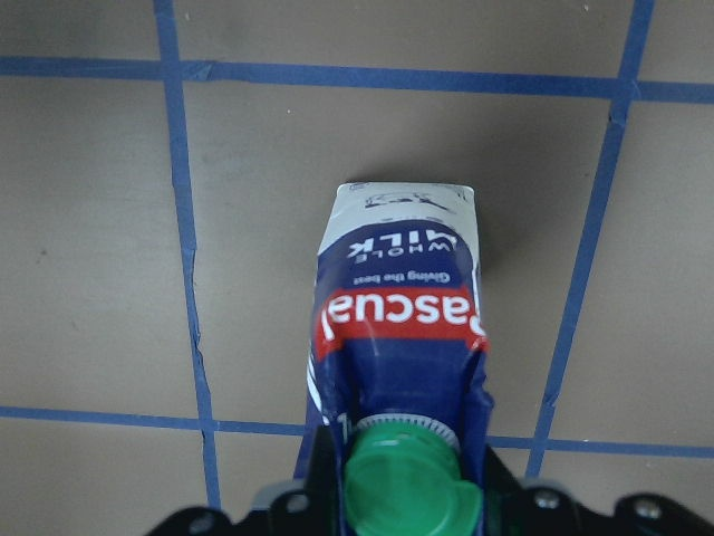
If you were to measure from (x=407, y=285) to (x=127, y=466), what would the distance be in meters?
0.348

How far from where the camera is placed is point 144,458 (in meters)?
0.391

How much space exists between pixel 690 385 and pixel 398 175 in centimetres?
23.9

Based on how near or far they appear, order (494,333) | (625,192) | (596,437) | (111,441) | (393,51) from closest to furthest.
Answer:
(393,51) < (625,192) < (494,333) < (596,437) < (111,441)

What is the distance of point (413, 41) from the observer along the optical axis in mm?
261

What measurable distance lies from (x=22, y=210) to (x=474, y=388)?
0.299 metres

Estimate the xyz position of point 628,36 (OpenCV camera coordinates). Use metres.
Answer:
(0.133, -0.114, 0.255)

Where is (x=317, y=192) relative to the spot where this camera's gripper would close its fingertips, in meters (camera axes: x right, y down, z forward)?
(-0.036, -0.101, 0.137)

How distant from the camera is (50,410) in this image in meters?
0.376

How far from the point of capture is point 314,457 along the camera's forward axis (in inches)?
5.32

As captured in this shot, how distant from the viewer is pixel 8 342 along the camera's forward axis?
13.86 inches

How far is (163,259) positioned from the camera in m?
0.320

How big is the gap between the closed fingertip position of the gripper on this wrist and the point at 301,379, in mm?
200

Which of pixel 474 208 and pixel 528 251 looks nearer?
pixel 474 208

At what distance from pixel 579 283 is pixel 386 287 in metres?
0.209

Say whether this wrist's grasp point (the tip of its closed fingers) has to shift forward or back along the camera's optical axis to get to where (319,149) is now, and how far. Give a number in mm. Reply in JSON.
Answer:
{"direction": "forward", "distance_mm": 126}

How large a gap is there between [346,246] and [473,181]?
0.445 ft

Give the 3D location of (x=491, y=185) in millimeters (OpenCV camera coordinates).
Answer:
(74, -46, 290)

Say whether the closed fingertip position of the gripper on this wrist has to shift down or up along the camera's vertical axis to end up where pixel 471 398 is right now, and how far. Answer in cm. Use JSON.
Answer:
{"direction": "up", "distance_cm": 2.4}

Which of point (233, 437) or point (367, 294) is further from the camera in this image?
point (233, 437)

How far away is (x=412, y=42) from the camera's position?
0.261 metres

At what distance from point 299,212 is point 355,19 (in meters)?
0.107

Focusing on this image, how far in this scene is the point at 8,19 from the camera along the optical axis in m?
0.266

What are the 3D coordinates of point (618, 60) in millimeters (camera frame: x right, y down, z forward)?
(130, -104, 260)

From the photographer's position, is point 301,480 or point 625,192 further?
point 625,192

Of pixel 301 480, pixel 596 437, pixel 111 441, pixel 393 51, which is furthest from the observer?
pixel 111 441

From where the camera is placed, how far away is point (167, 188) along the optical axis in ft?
0.985
